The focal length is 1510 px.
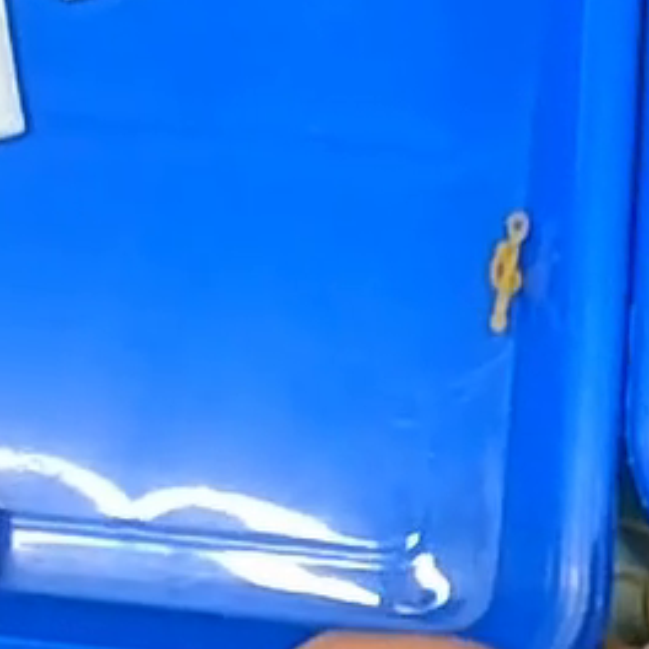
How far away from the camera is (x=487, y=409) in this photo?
12.52 inches

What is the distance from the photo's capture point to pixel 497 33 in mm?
342

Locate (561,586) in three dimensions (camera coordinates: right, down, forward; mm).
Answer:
(44, 49, 286)

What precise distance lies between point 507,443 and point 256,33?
0.11 meters

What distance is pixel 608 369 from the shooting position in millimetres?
295

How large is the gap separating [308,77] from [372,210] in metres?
0.03

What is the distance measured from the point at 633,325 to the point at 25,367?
129mm

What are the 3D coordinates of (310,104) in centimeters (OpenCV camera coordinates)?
(-0.3, -5.0, 34.2)

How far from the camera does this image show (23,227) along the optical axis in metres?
0.33

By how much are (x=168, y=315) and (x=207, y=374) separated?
0.02 meters

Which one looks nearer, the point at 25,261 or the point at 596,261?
the point at 596,261

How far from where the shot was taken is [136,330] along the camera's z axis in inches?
13.11

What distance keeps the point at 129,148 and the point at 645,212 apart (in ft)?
0.38

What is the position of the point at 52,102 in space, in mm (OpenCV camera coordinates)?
(-61, -50, 336)

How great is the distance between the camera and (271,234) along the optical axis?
338 mm

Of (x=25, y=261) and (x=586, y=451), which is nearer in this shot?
(x=586, y=451)

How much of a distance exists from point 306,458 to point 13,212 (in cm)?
8.4

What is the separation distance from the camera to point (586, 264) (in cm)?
30.1

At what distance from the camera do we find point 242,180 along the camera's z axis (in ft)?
1.11

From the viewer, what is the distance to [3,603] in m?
0.31

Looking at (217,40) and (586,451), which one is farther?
(217,40)
